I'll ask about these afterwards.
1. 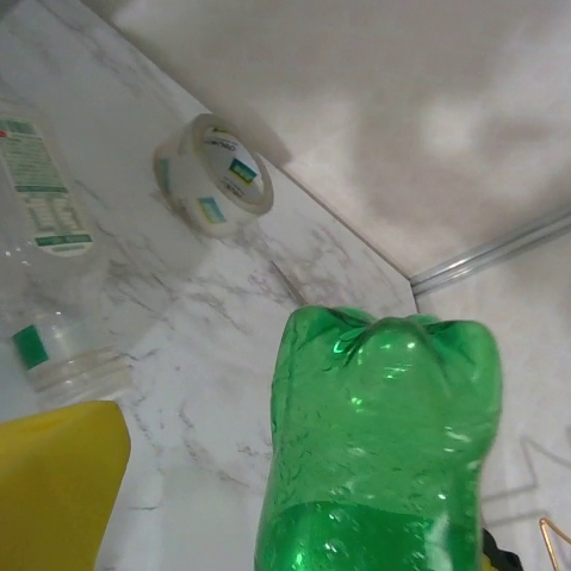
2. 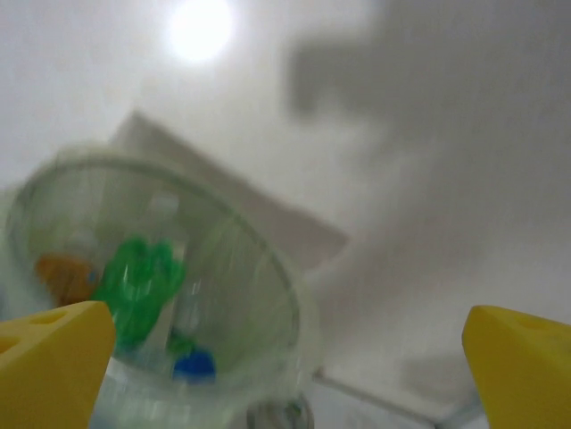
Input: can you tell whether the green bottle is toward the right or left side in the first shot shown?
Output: Right.
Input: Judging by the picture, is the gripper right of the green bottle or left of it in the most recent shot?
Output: Right.
